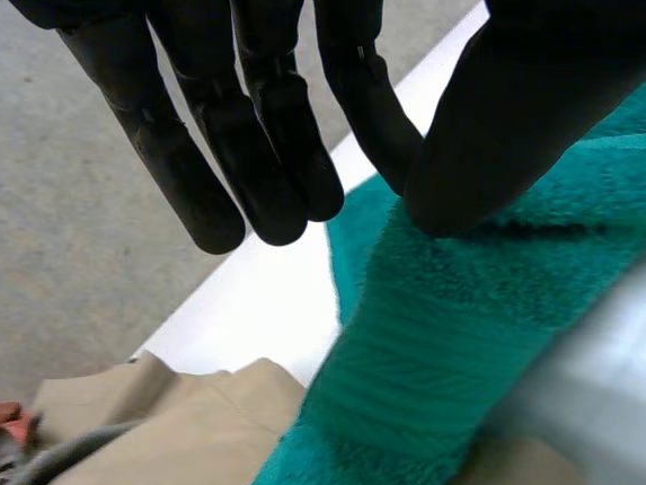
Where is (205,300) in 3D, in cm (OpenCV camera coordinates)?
(-14.7, 7.3, 55.7)

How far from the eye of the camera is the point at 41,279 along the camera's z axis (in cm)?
54.9

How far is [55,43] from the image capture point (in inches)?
21.00

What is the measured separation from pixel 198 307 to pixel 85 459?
0.342m

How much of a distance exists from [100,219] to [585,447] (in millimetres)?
579

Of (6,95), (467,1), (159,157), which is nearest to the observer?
(159,157)

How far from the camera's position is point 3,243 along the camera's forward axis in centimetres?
52.9

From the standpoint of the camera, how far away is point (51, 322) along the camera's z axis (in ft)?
1.831

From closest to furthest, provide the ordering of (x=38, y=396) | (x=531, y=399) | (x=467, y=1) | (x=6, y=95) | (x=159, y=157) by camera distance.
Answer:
1. (x=159, y=157)
2. (x=531, y=399)
3. (x=38, y=396)
4. (x=6, y=95)
5. (x=467, y=1)

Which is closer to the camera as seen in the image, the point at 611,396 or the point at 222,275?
the point at 611,396

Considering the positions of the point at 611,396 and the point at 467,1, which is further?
the point at 467,1

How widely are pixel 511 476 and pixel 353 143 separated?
0.551 meters

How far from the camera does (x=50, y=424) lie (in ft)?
1.173

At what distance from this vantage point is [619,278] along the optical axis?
0.168 metres

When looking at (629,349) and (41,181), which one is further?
(41,181)

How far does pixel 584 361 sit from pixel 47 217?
1.927ft

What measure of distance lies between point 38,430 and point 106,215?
287mm

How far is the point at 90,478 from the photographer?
7.63 inches

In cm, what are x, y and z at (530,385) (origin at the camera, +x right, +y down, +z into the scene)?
(7.5, 5.2, 15.7)

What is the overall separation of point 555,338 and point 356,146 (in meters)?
0.481

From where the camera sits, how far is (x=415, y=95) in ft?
1.976

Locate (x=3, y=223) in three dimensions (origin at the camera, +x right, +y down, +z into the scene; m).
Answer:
(-0.378, -0.022, 0.527)

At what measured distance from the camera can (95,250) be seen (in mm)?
572
